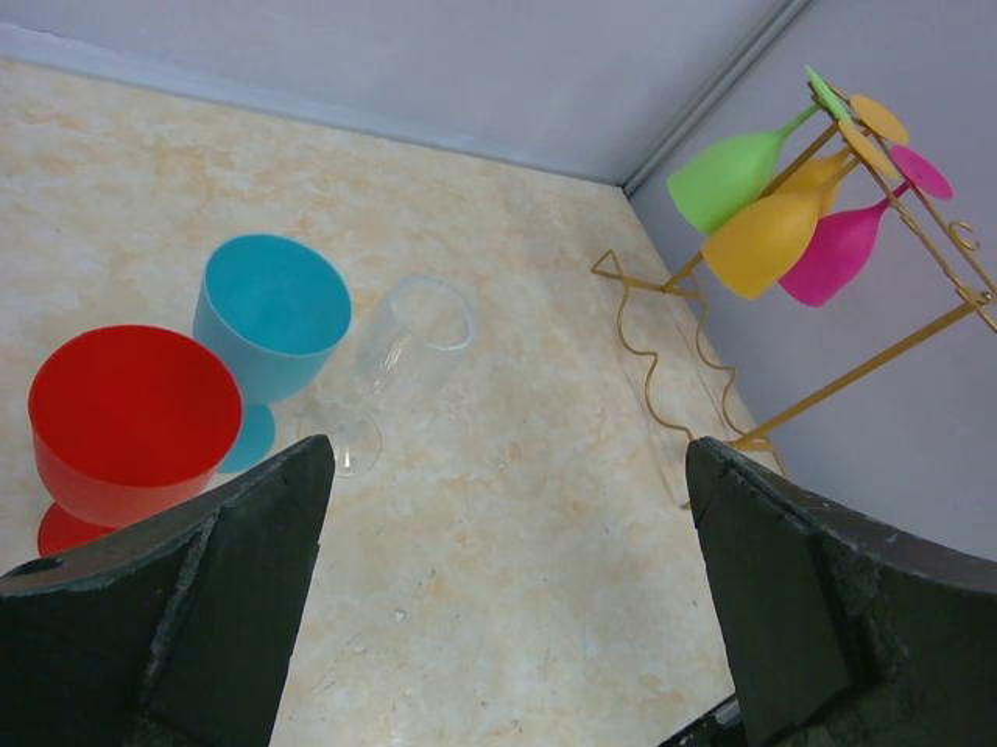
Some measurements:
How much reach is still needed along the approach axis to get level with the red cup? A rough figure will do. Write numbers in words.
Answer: Ten centimetres.
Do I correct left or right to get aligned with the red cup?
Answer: Left.
